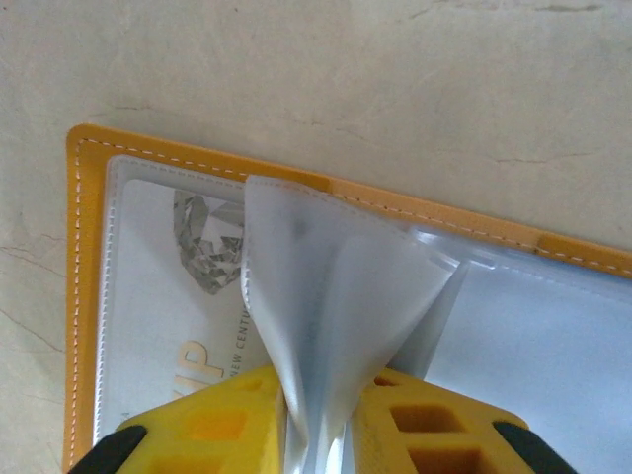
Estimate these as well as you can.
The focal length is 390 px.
How far back from the lens is the open card holder at (83, 296), in inches? Just the number.

4.0

How far back from the lens is point (235, 267), in inches? Just the number.

3.5

How far back from the lens is point (481, 184), in inches? Just the number.

3.1

How far back from the lens is the grey-white card at (168, 286), in inches? Just the number.

3.7

How far back from the lens is point (612, 149), in inches? Just the number.

2.9

